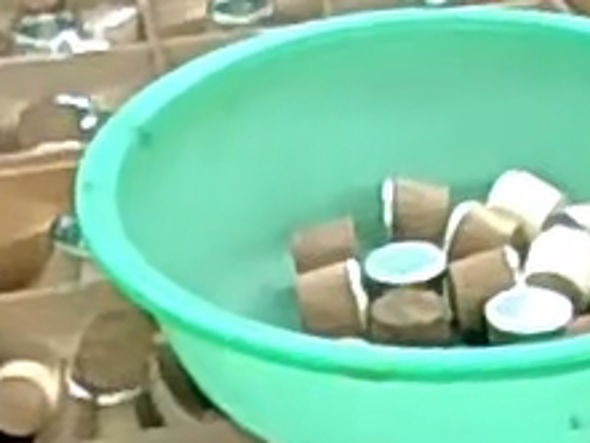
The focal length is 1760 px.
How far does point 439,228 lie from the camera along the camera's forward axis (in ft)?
3.176

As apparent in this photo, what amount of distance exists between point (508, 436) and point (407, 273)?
166 mm

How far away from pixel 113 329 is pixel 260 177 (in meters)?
0.122

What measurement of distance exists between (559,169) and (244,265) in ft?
0.644

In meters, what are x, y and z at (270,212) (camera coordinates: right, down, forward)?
(-0.013, -0.005, 0.991)

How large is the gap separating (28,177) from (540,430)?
0.434 meters

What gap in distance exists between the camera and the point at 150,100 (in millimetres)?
935

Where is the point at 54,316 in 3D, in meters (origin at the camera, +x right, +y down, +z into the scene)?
(-0.136, 0.054, 1.008)

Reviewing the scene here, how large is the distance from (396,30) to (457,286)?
16.4cm

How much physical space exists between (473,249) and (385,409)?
0.165m

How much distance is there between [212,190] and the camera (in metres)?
0.960

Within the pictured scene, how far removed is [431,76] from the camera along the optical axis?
0.995 m

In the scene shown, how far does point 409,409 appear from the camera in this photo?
80.6 centimetres

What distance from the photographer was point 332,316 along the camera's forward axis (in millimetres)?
902

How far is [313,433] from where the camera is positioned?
32.69 inches

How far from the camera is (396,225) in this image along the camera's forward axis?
980 mm

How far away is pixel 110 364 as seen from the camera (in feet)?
3.085

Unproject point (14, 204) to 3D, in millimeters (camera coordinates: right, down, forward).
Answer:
(-170, -10, 1086)
